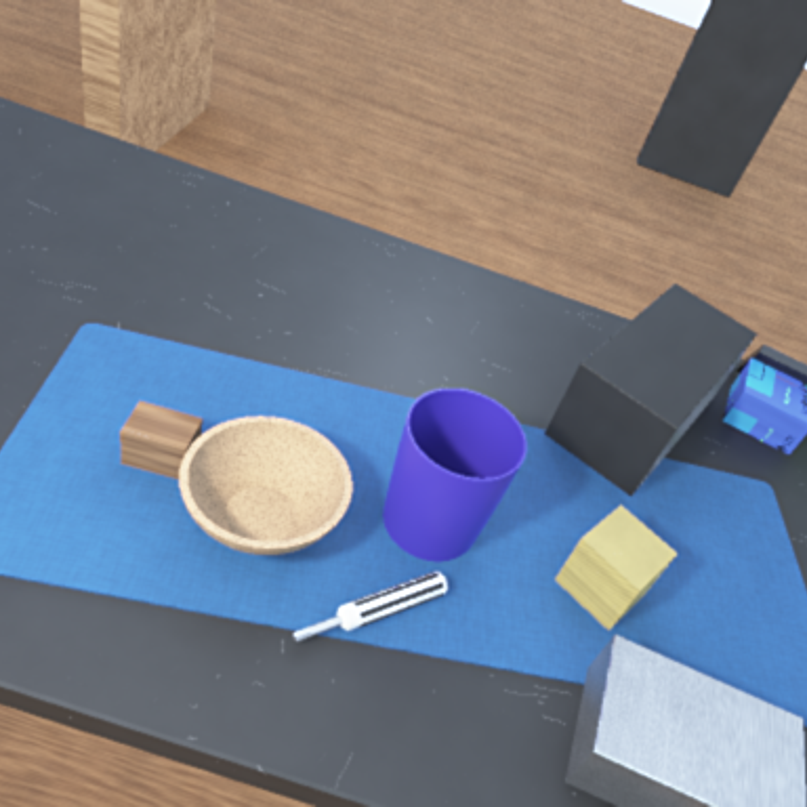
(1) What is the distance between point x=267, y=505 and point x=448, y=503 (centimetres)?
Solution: 13
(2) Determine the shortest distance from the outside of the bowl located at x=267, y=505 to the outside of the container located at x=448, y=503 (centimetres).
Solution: 3
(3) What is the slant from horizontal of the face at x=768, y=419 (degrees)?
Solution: 89
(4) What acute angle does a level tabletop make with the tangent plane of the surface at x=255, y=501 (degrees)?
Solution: 0
